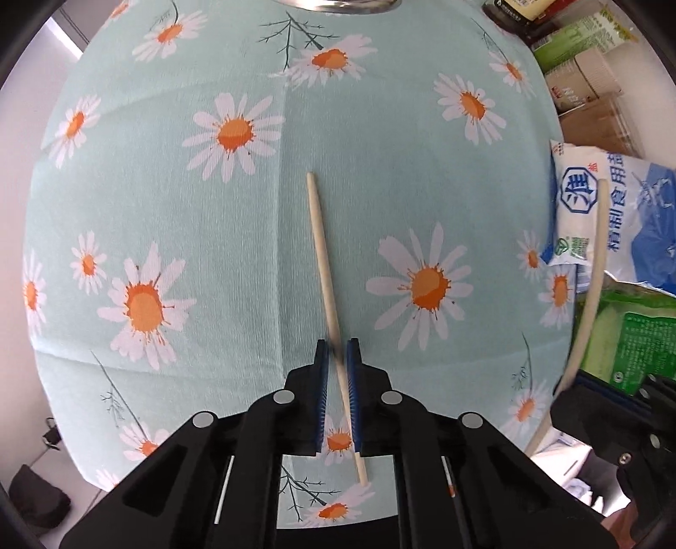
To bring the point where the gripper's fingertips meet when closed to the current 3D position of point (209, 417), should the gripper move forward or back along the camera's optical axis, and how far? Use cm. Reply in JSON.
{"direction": "back", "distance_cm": 6.5}

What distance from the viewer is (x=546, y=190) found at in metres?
0.148

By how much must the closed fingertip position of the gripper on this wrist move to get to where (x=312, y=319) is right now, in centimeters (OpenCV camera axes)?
(-1.3, -1.7, -0.4)

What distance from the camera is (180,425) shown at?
0.118m

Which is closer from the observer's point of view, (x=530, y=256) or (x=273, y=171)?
(x=273, y=171)

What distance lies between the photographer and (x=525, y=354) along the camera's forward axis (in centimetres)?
15.5

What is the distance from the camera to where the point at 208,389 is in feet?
0.394

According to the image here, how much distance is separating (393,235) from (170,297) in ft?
0.392

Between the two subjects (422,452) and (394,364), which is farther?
(394,364)

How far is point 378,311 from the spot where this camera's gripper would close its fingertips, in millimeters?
29

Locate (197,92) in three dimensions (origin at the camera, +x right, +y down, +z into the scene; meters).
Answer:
(-0.083, -0.111, 0.105)

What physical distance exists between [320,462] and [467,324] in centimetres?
12.4

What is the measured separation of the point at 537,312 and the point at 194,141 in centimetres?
25.1

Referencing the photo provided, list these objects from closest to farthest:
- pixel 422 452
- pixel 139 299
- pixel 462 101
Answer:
pixel 422 452, pixel 139 299, pixel 462 101

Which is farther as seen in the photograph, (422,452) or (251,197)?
(251,197)

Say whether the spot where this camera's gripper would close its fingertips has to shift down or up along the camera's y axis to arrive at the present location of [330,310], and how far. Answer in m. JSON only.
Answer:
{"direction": "up", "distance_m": 0.021}

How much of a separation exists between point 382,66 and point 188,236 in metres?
0.153

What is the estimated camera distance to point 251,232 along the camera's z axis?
11.9 cm

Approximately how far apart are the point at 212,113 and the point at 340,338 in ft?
0.463

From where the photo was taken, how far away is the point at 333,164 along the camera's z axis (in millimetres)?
122

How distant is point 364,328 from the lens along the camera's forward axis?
0.431 feet

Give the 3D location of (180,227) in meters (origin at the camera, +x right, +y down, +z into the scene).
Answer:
(-0.080, -0.028, 0.112)

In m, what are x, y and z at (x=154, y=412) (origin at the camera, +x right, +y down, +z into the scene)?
(-0.113, 0.079, 0.115)

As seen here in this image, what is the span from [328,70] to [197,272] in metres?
0.136

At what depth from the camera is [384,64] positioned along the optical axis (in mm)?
121

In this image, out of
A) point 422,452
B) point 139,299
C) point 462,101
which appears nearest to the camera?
point 422,452

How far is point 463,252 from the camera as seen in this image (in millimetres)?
138
